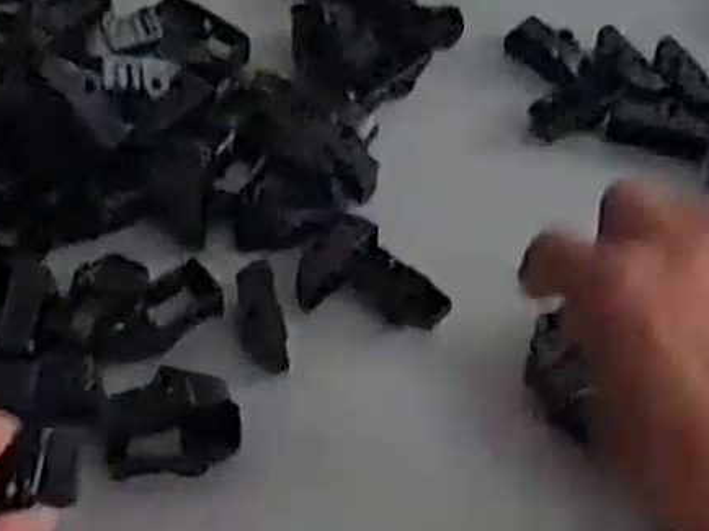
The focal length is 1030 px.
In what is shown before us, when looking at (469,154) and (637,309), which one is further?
(469,154)

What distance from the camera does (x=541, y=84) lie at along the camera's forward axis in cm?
48.7

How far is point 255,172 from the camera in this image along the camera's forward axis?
45.7 centimetres

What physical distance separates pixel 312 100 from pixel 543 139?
108mm

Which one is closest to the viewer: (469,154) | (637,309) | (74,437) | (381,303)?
(637,309)

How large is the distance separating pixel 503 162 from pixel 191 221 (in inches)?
5.56

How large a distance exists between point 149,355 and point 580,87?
0.235 metres

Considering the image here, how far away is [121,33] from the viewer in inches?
19.05

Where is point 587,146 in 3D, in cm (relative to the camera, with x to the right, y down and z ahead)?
(10.7, -5.5, 47.0)

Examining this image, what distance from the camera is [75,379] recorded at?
397mm

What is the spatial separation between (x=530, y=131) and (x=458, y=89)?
4.1 centimetres

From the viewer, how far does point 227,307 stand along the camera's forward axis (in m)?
0.422

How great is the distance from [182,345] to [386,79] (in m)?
0.163

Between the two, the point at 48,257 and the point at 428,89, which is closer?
the point at 48,257

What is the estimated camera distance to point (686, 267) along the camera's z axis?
296 millimetres

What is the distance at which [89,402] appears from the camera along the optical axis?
1.277ft

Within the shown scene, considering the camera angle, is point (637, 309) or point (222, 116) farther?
point (222, 116)

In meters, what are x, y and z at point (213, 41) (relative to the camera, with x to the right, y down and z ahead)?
(-0.069, -0.109, 0.503)

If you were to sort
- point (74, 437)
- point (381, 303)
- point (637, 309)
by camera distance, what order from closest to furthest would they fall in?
point (637, 309) < point (74, 437) < point (381, 303)

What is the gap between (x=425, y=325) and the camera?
415 mm

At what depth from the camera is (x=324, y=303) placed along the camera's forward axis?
42.5 cm

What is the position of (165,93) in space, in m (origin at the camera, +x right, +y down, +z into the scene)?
(-0.085, -0.078, 0.468)

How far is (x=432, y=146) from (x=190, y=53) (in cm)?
12.5
